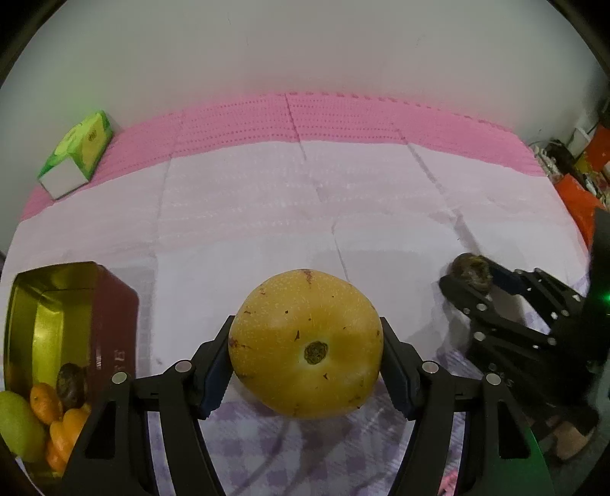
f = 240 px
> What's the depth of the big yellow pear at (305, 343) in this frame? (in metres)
0.081 m
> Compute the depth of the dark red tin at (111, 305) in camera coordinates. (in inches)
4.4 in
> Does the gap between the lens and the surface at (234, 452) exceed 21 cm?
no
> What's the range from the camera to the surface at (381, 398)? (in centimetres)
13.0 cm
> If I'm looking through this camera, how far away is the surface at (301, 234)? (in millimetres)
186 mm
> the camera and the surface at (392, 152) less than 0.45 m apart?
yes
